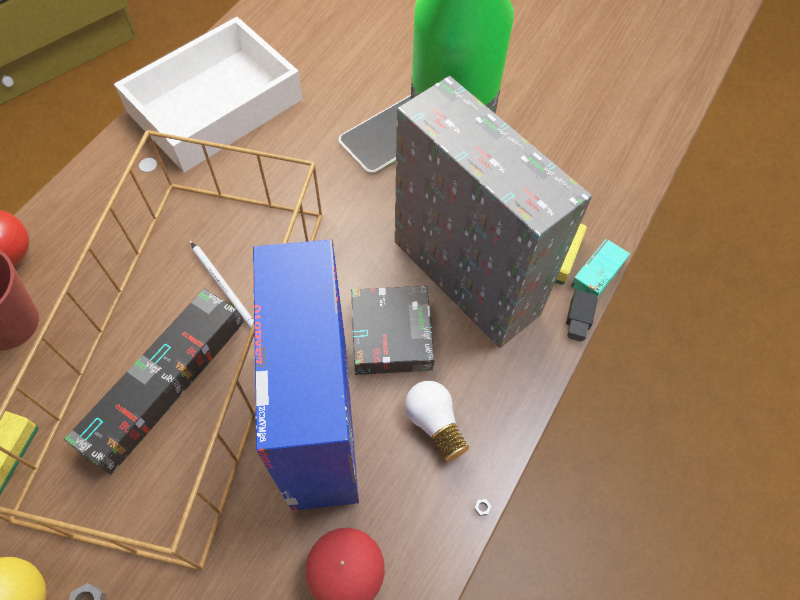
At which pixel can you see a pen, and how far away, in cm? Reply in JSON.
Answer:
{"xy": [222, 285], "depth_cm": 73.1}

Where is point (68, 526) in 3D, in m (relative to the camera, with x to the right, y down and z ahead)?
(-0.254, 0.174, 0.529)

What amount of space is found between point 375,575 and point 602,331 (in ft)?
4.147

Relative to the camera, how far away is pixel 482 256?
0.620 metres

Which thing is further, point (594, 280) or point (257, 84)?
point (257, 84)

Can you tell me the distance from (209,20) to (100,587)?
199.7 cm

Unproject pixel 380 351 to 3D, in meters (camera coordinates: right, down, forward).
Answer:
(-0.019, 0.050, 0.676)

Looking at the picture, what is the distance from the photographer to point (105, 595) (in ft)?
1.941

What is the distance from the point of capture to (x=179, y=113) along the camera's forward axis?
85.0 centimetres

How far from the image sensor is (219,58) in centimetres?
88.7

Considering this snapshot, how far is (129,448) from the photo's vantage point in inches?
25.41

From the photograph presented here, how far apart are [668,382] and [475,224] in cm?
122.0

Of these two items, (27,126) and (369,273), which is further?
(27,126)

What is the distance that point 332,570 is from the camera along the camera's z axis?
550 millimetres

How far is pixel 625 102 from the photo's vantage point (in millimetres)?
875

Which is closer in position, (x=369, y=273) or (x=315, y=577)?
(x=315, y=577)

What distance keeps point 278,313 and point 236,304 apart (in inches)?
9.02

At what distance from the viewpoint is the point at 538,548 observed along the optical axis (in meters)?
1.458
